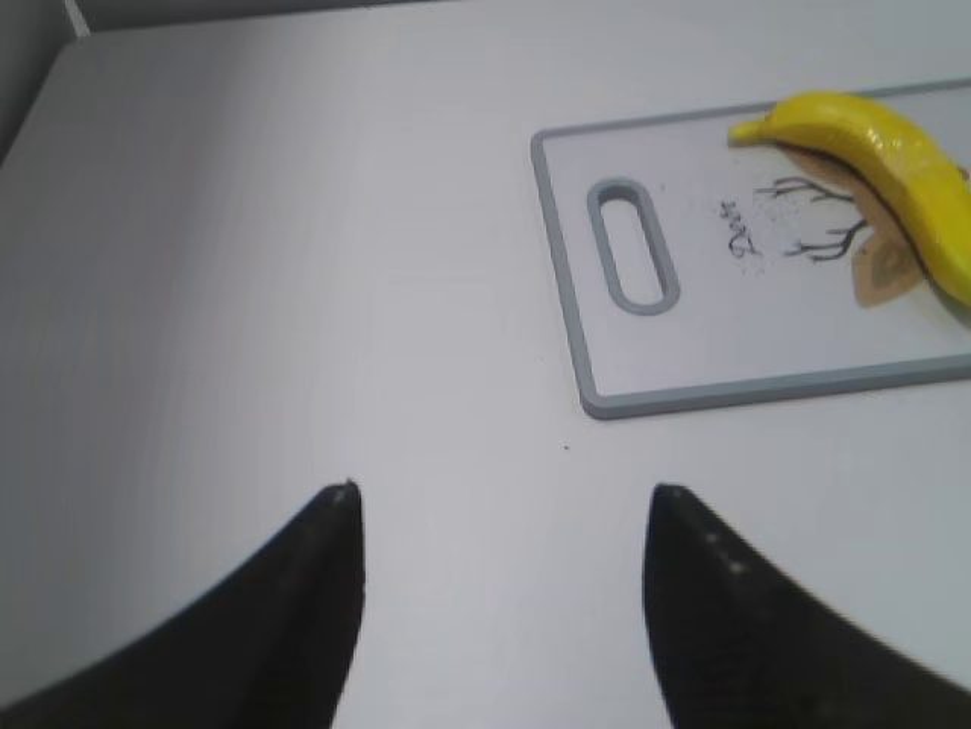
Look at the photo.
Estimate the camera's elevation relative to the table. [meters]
0.335 m
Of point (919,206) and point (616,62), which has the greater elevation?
Point (919,206)
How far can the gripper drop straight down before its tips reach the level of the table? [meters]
0.219 m
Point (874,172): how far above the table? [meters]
0.021 m
